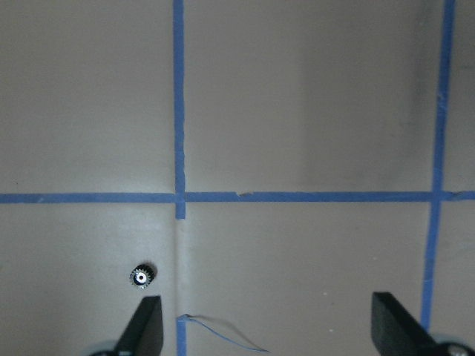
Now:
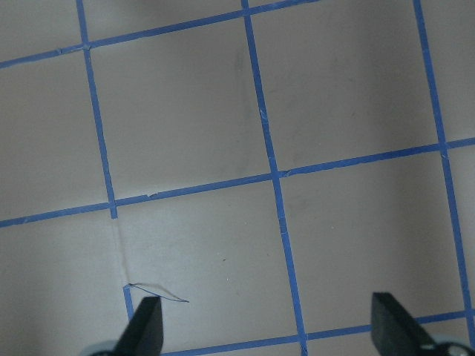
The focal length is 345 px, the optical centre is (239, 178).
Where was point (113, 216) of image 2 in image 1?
[178, 216]
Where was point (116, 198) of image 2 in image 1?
[187, 189]
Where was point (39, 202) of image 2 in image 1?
[66, 174]
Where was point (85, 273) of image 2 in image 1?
[123, 289]
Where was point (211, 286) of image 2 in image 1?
[306, 336]
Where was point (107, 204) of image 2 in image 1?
[172, 196]
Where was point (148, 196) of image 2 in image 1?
[238, 194]
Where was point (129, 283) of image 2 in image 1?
[186, 314]
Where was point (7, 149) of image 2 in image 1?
[22, 83]
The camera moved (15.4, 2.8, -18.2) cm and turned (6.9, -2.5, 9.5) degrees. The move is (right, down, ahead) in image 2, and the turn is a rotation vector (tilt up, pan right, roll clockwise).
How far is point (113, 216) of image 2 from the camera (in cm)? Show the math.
Match in image 1: (178, 216)
Lens distortion: small
Without the rotation = (178, 216) rotated by (-6.9, 2.5, -9.5) degrees = (203, 267)
Shift in x = 203 - 113 = 90 px
Pixels from centre = 203 - 239 = -36 px
Depth = (focal length * move right - pixels from centre * move ahead) / shift = (345 * 15.4 - (-36) * (-18.2)) / 90 = (5313 - 655.2) / 90 = 4657.8 / 90 = 51.8 cm
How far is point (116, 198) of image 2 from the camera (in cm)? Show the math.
Match in image 1: (187, 189)
Lens distortion: small
Without the rotation = (187, 189) rotated by (-6.9, 2.5, -9.5) degrees = (208, 238)
Shift in x = 208 - 116 = 92 px
Pixels from centre = 208 - 239 = -31 px
Depth = (focal length * move right - pixels from centre * move ahead) / shift = (345 * 15.4 - (-31) * (-18.2)) / 92 = (5313 - 564.2) / 92 = 4748.8 / 92 = 51.6 cm
